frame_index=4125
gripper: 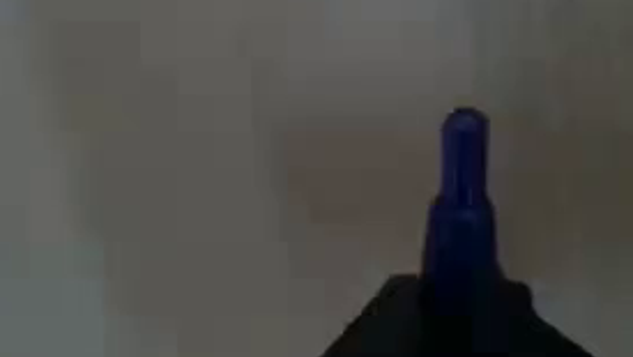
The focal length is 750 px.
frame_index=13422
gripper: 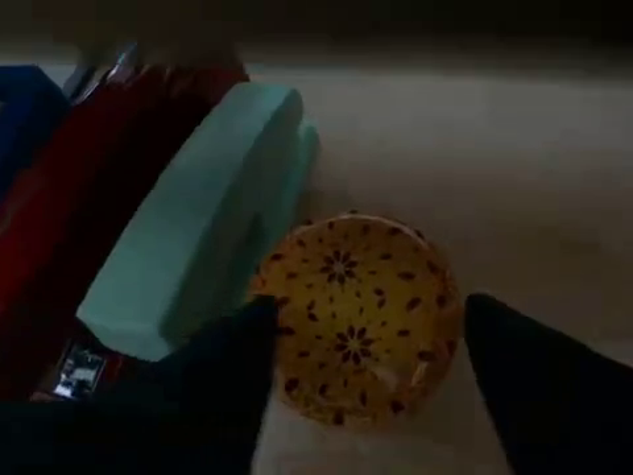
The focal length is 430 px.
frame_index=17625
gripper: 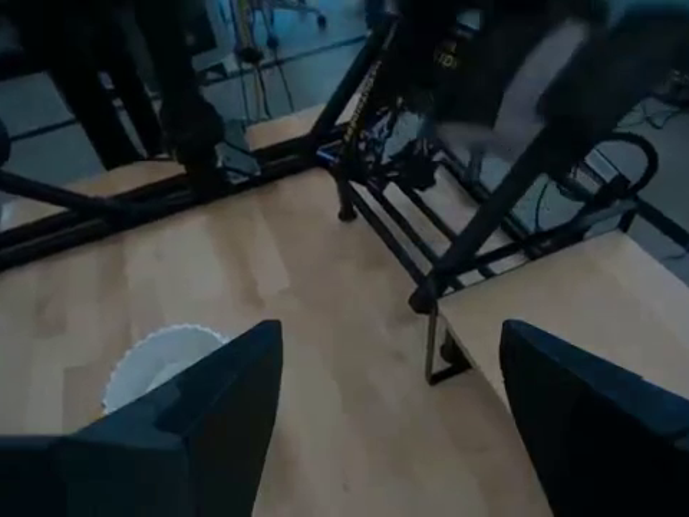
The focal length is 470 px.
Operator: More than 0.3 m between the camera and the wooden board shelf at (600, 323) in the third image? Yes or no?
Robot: Yes
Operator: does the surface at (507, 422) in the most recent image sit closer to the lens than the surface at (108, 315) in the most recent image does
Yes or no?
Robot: Yes
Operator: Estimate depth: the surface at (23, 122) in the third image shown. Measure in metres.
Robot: 2.574 m
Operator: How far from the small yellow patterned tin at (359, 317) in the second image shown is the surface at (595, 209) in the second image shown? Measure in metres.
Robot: 0.105 m
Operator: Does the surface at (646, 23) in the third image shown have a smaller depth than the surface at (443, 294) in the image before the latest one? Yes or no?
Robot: No
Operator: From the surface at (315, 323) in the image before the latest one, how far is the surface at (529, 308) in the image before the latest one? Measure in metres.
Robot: 0.078 m
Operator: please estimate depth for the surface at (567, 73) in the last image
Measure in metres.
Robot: 0.339 m
